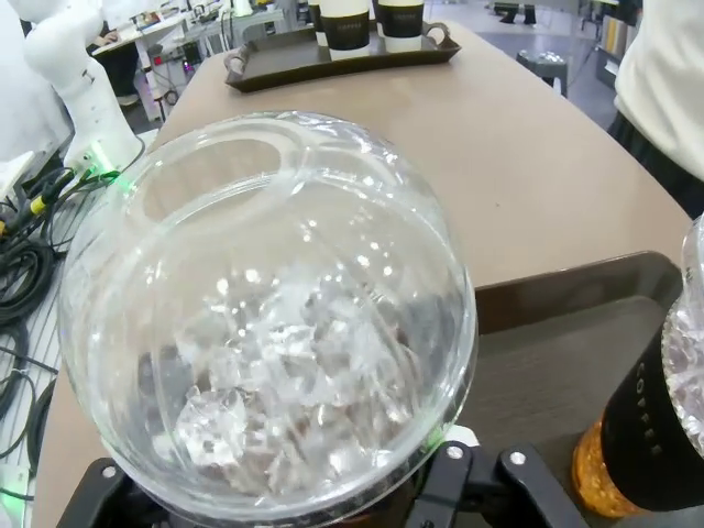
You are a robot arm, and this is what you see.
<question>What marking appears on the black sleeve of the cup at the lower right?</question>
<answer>The word "COFFEE"</answer>
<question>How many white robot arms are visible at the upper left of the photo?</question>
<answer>One robot arm</answer>
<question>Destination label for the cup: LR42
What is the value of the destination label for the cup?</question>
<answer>The destination label for the cup is LR42.</answer>
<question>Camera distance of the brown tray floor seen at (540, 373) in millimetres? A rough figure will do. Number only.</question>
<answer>216</answer>
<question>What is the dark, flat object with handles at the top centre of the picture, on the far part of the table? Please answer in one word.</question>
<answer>Tray</answer>
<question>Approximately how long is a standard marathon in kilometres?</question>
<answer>About 42 kilometres</answer>
